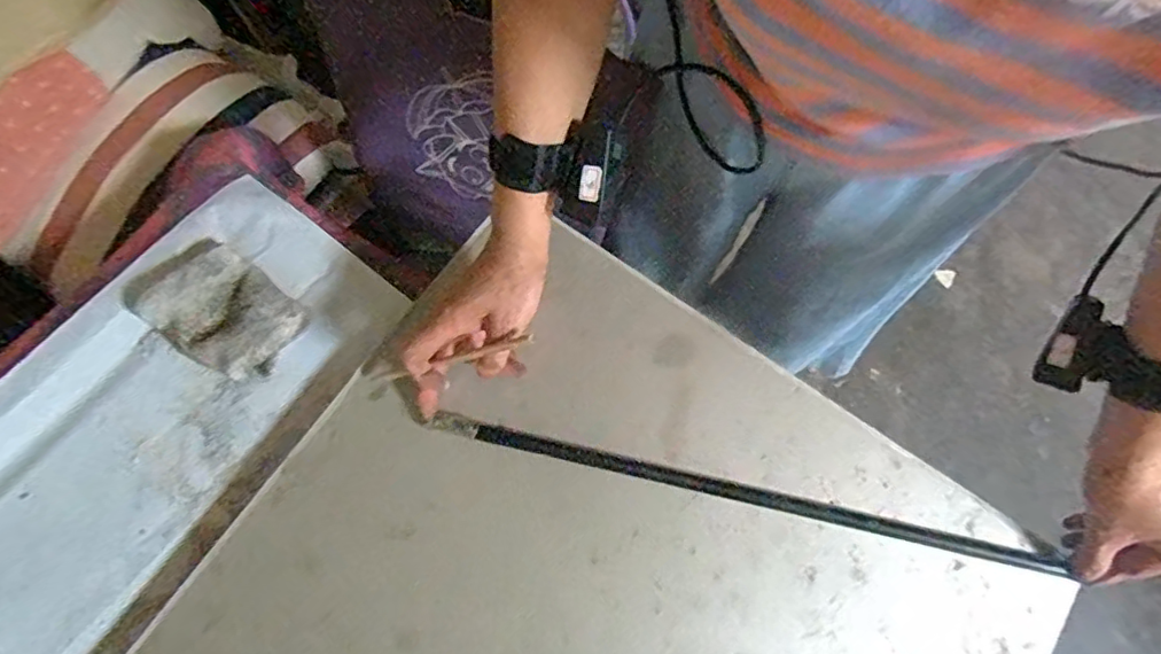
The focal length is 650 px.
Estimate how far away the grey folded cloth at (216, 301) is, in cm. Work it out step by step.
Edges: (148, 271), (269, 372)
Real size: about 14.7 cm
Size in the image = sqrt((269 - 148)^2 + (372 - 271)^2) = 158 px
Depth = focal length * real size / size in the image = 650 * 14.7 / 158 = 60.5 cm
